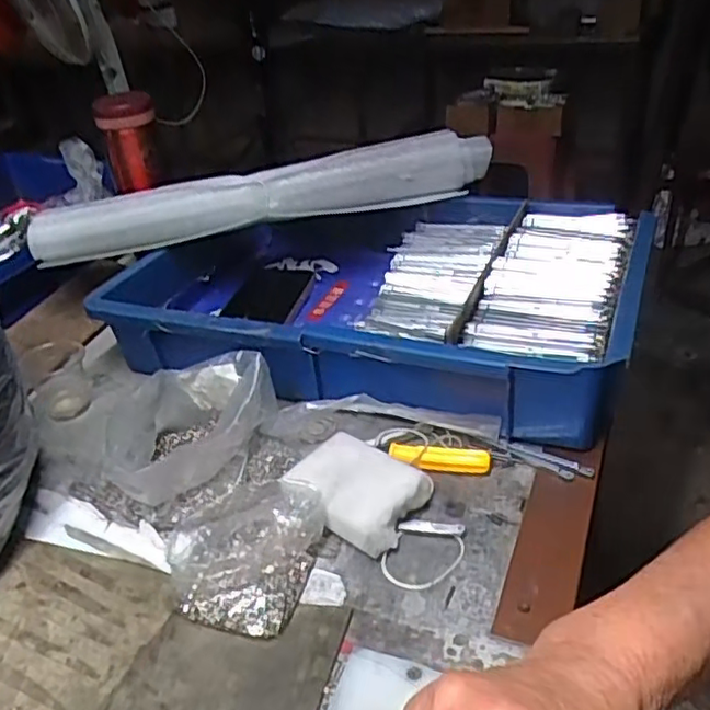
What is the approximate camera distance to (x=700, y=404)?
1.451 m

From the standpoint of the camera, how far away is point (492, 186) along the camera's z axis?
1702mm

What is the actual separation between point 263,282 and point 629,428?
876 millimetres

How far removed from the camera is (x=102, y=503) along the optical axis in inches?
18.47

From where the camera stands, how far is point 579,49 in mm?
1581

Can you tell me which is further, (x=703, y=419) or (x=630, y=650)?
(x=703, y=419)

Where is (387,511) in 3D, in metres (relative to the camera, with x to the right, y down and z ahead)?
(0.020, 0.095, 0.424)

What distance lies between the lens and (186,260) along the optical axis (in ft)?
2.227

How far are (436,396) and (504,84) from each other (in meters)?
1.274

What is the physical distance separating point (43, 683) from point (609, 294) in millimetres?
441

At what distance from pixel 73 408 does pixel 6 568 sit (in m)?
0.169

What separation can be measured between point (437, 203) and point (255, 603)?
417 mm

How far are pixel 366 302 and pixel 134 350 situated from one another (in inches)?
8.64

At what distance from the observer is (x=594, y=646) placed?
26.0 cm

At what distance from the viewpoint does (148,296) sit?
0.633 metres

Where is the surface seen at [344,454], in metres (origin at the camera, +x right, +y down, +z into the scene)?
(-0.007, 0.066, 0.463)

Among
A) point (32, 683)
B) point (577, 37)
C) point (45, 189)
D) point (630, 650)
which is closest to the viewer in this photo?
point (630, 650)

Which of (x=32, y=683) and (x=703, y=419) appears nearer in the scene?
(x=32, y=683)

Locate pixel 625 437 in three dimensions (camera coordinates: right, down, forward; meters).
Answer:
(0.501, 0.153, 1.297)

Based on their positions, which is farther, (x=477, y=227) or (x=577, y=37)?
(x=577, y=37)

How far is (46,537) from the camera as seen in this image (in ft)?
1.504

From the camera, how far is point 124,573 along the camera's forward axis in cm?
42.7

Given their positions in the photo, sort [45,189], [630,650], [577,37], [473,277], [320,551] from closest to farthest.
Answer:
[630,650] < [320,551] < [473,277] < [45,189] < [577,37]
